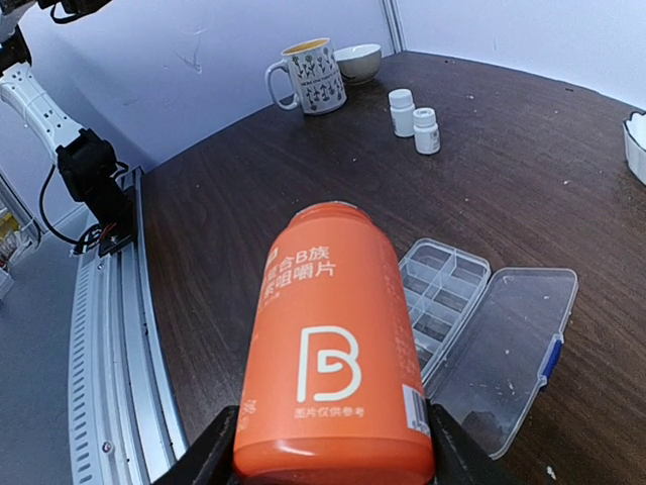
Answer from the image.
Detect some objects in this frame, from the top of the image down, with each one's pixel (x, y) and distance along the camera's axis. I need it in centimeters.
white bowl: [359, 64], 59.0 cm
white patterned mug: [311, 66], 50.0 cm
small white bottle: [402, 108], 40.4 cm
small white bottle: [426, 128], 36.5 cm

